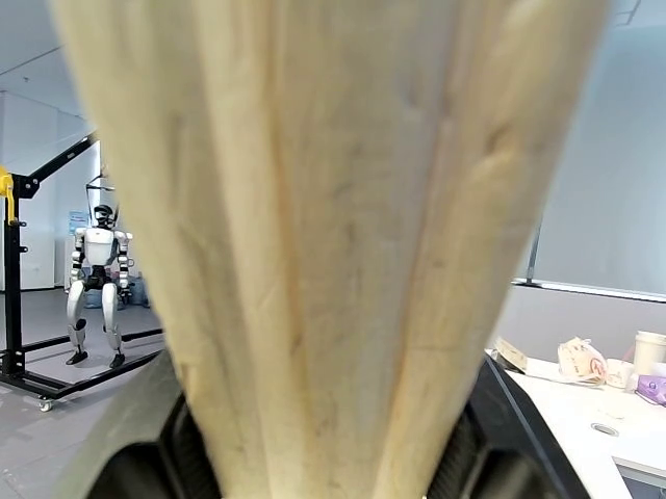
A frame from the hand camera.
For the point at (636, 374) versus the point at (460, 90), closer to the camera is the point at (460, 90).
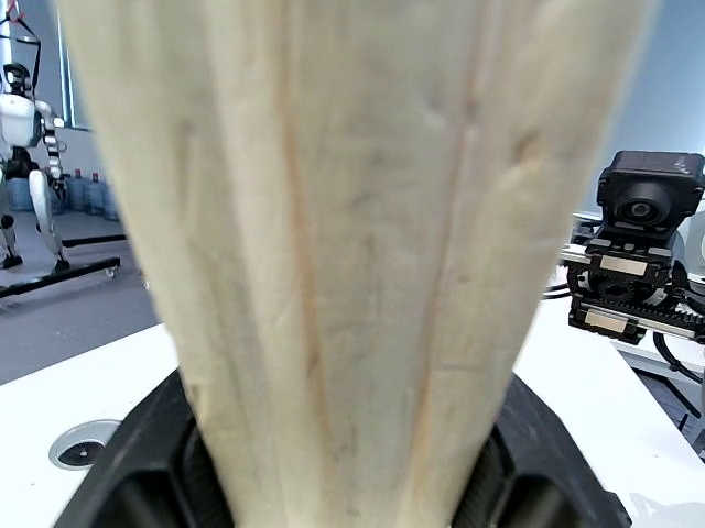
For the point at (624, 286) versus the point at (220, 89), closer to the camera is the point at (220, 89).
